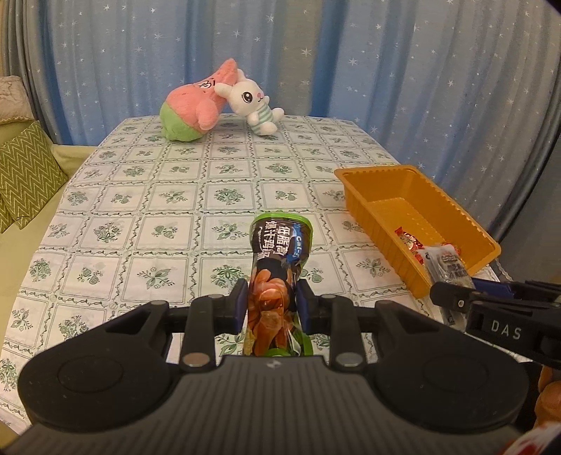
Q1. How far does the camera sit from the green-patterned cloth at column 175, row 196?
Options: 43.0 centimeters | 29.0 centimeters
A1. 43.0 centimeters

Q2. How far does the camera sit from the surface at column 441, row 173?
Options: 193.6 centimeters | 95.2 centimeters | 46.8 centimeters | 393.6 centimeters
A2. 95.2 centimeters

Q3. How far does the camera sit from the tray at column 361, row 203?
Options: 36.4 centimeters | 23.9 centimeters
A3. 36.4 centimeters

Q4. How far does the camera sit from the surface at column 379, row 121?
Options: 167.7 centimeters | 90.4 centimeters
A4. 90.4 centimeters

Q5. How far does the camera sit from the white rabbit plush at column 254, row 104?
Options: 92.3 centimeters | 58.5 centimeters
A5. 58.5 centimeters

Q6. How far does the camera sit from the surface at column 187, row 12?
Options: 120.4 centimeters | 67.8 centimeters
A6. 67.8 centimeters

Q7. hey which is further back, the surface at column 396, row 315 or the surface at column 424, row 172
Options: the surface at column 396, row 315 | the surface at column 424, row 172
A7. the surface at column 424, row 172

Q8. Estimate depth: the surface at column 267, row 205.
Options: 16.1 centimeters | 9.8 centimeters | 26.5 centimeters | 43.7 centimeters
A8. 43.7 centimeters

